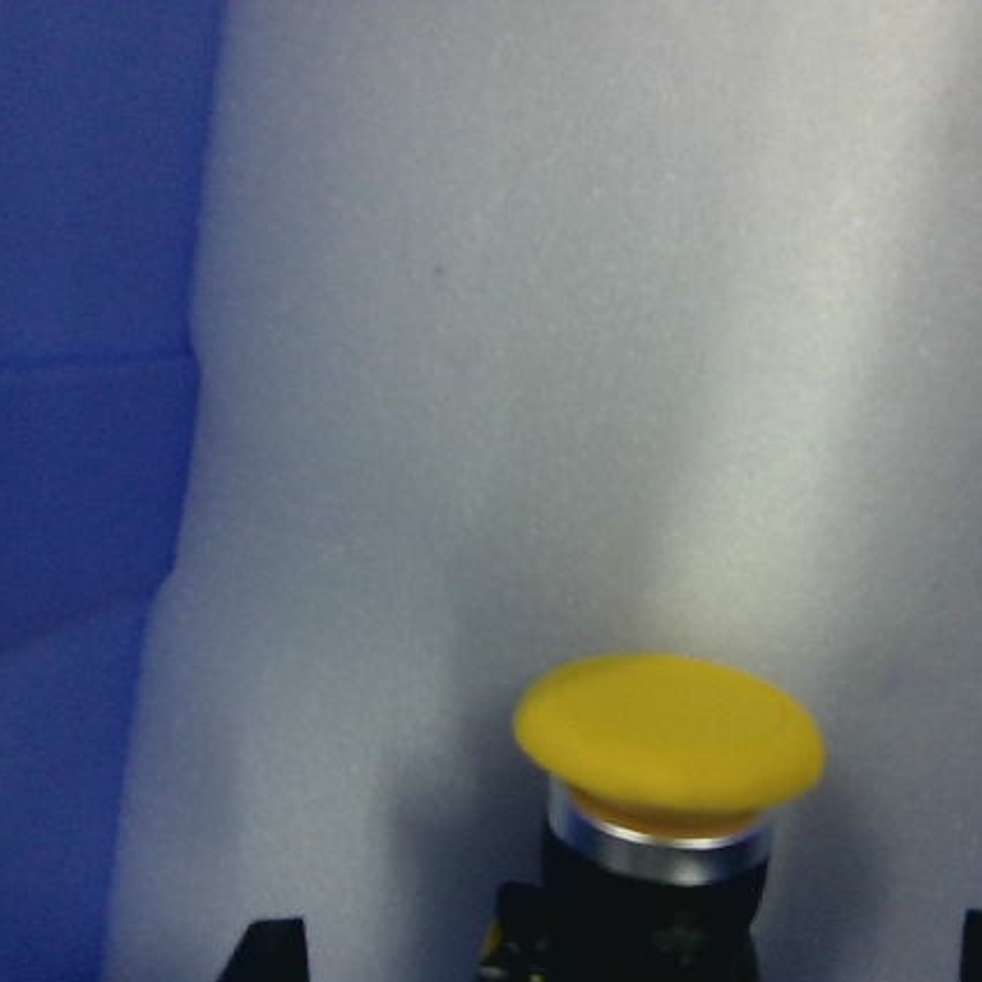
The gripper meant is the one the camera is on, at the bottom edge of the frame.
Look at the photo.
How far up or down in the gripper frame must the TCP shift to be aligned with the yellow-capped button at pixel <668, 763>? Answer: Up: 1.4 inches
How far should the hand move laterally to line up with the yellow-capped button at pixel <668, 763>? Answer: Right: 0.1 inches
Say the depth of the yellow-capped button at pixel <668, 763>. Answer: About 5.0 inches
